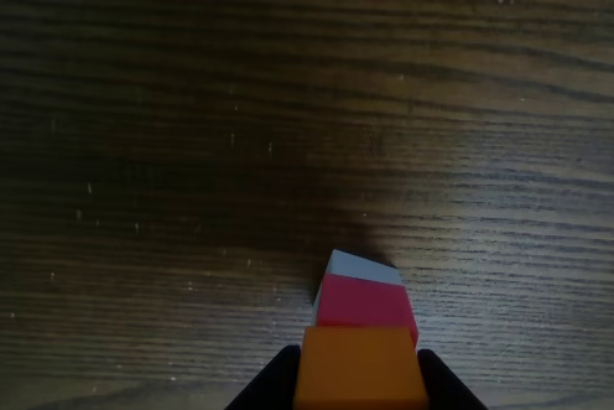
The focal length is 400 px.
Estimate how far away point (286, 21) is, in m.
0.13
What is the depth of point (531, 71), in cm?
13.3
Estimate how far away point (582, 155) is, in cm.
14.1
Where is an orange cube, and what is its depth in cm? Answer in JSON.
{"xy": [359, 404], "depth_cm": 7.6}
